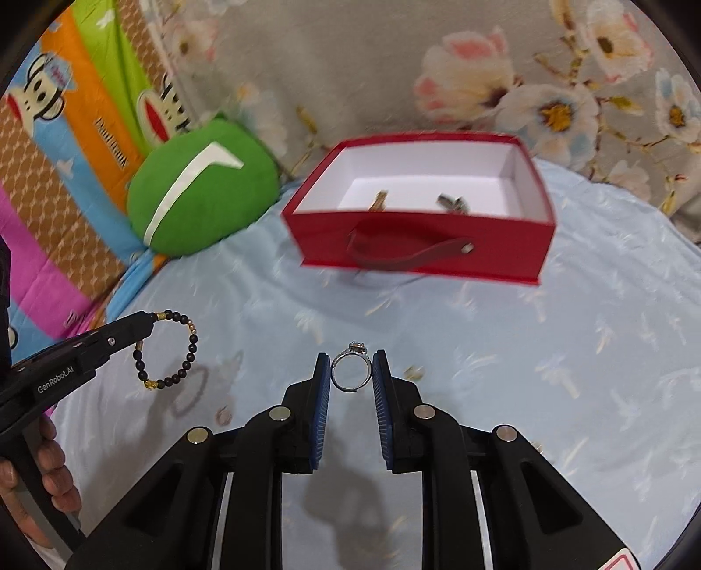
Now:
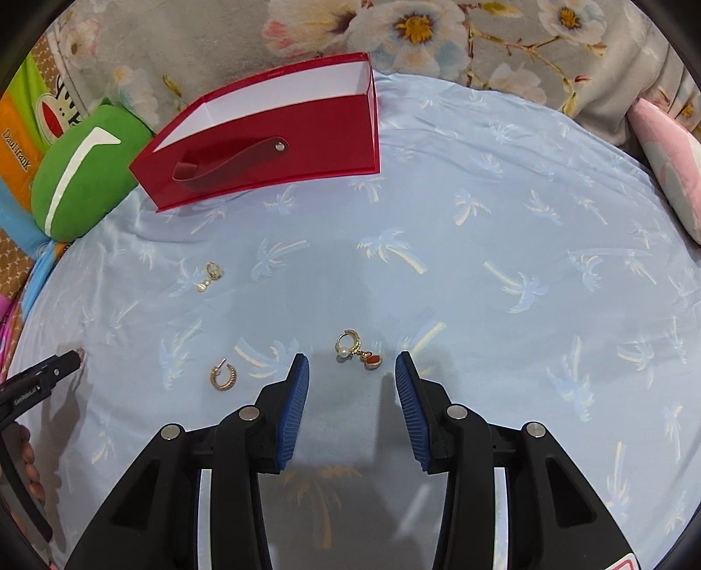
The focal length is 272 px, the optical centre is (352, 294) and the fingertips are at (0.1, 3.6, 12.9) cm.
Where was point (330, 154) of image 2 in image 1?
[506, 264]
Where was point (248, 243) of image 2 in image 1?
[440, 346]
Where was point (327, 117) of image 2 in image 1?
[518, 234]
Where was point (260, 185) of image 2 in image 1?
[430, 273]
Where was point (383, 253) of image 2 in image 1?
[553, 377]
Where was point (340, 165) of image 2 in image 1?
[507, 272]
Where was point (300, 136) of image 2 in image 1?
[489, 244]
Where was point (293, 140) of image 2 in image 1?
[480, 246]
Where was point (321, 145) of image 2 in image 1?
[502, 255]
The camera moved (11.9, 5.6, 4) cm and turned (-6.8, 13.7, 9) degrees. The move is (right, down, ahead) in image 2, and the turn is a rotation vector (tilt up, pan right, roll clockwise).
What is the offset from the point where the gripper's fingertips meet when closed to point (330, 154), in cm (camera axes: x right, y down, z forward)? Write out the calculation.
Same point in image 1: (506, 264)
Lens distortion: too large to triangulate
Estimated depth: about 25.7 cm
Right of the camera: about -2.3 cm
Down from the camera: about -14.6 cm
Offset = (right, down, depth) - fingertips = (-2.3, -14.6, 25.7) - (0.1, 3.6, 12.9) = (-2.4, -18.2, 12.8) cm
Between the fingers? no
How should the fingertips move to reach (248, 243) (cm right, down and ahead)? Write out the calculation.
Same point in image 1: (440, 346)
Lens distortion: too large to triangulate
Estimated depth: about 22.6 cm
Right of the camera: about -9.2 cm
Down from the camera: about -4.5 cm
Offset = (right, down, depth) - fingertips = (-9.2, -4.5, 22.6) - (0.1, 3.6, 12.9) = (-9.3, -8.1, 9.7) cm
Between the fingers? no
